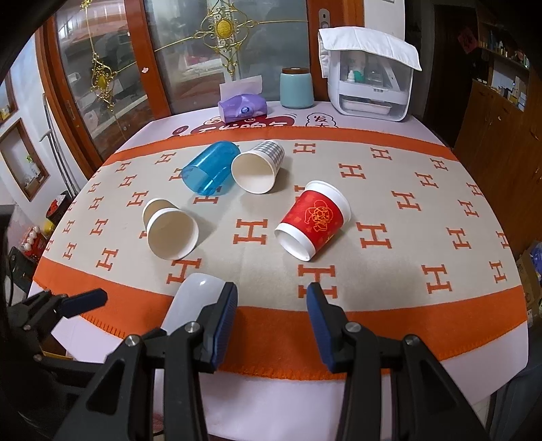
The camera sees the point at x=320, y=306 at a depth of 0.098 m.
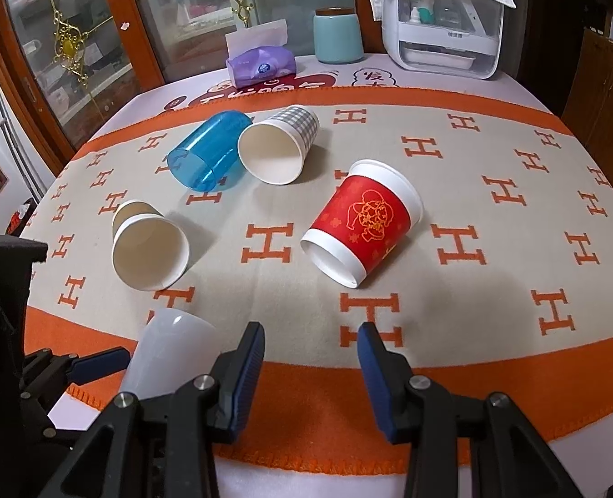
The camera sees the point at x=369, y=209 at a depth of 0.179 m.
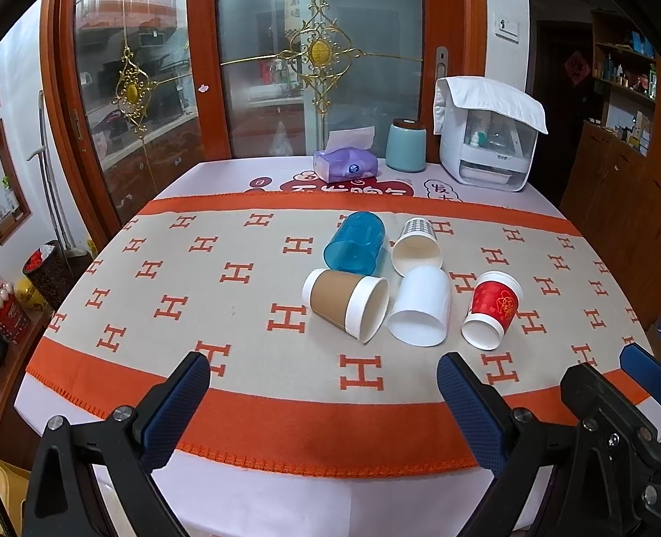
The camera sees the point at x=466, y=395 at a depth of 0.081 m.
